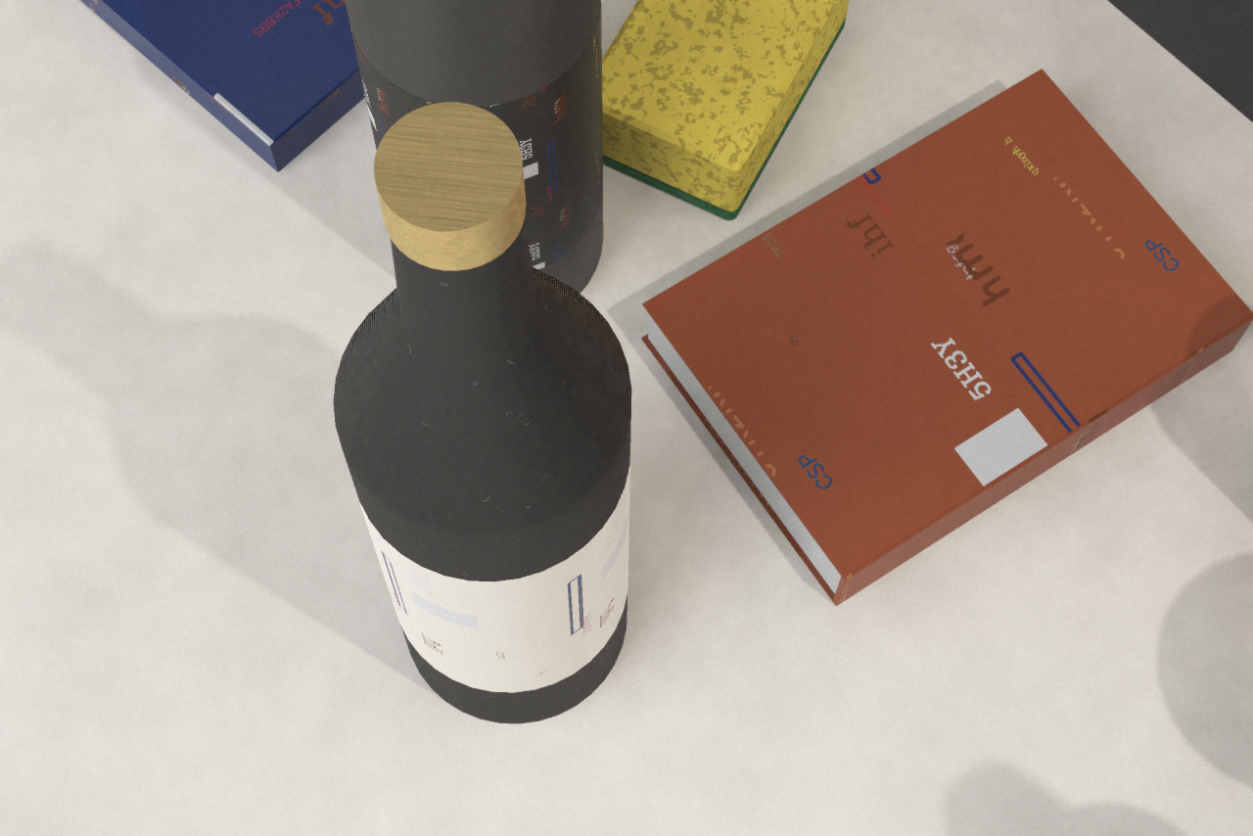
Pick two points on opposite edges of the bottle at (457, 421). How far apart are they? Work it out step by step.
Physical size ≈ 7.4 cm
Edge pixels: (346, 458), (628, 366)
Size in the image = √((628 - 346)² + (458 - 366)²) = 297 px
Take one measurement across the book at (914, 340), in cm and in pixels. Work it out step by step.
Physical size ≈ 17.8 cm
Edge pixels: (730, 460), (1147, 191)
Size in the image = √((1147 - 730)² + (460 - 191)²) = 496 px
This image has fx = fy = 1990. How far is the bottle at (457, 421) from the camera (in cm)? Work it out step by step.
Distance from the camera = focal length × physical size / size in the image = 1990 × 7.4 / 297 = 49.6 cm
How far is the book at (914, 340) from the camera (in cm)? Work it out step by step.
Distance from the camera = focal length × physical size / size in the image = 1990 × 17.8 / 496 = 71.4 cm
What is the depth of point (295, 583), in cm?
68.3
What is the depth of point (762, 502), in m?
0.69
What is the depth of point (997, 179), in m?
0.71
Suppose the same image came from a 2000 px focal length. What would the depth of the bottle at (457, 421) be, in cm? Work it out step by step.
Distance from the camera = focal length × physical size / size in the image = 2000 × 7.4 / 297 = 49.8 cm
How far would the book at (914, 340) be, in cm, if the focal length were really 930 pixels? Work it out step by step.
Distance from the camera = focal length × physical size / size in the image = 930 × 17.8 / 496 = 33.4 cm
